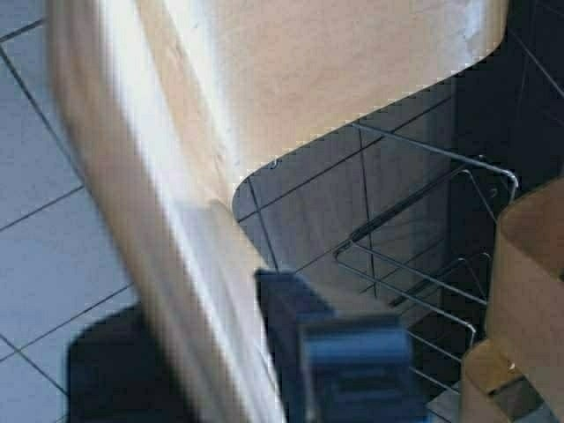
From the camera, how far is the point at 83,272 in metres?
1.087

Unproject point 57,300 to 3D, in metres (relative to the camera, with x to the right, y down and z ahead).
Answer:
(-0.418, 0.134, 1.089)

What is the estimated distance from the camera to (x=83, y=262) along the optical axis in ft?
3.519

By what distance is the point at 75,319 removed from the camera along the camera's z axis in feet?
3.729

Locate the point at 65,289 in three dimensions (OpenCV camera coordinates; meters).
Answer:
(-0.402, 0.114, 1.085)

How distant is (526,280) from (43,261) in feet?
2.735

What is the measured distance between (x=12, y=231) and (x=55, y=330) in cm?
25.4

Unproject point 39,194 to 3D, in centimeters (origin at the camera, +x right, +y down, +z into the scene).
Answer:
(-39.4, -5.4, 94.9)

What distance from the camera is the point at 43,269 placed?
1033mm

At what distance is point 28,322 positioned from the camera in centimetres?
108.1

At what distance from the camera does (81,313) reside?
113.7cm

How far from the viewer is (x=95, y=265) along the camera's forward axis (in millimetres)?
1093

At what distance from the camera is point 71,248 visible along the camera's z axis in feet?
3.422

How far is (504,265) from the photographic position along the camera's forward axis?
3.442ft
